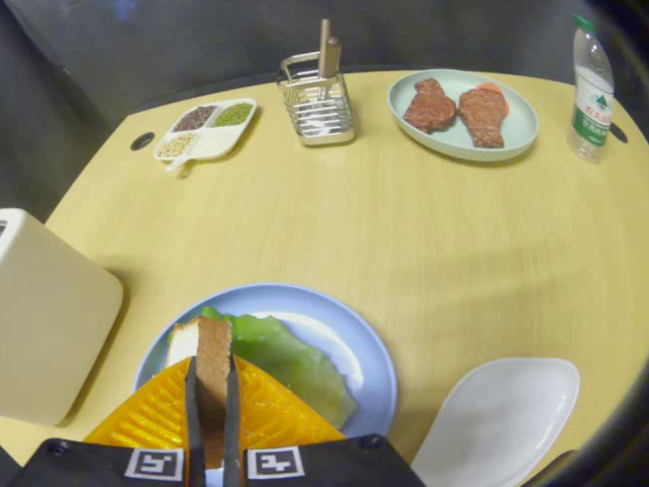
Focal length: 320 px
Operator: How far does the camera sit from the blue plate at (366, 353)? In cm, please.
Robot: 22.9 cm
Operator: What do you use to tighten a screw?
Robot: A screwdriver
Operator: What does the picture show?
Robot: An orange gripper holds a piece of bread over a blue plate with lettuce, on a wooden table with other food, dishes and a bottle.
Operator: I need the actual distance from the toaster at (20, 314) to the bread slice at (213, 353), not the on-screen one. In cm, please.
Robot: 19.1 cm
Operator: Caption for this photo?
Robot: Gripper making a sandwich
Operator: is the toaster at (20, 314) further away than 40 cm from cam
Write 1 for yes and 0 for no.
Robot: 0
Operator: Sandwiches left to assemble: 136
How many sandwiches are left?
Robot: 136 sandwiches
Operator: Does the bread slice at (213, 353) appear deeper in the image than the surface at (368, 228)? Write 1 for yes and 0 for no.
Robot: 0
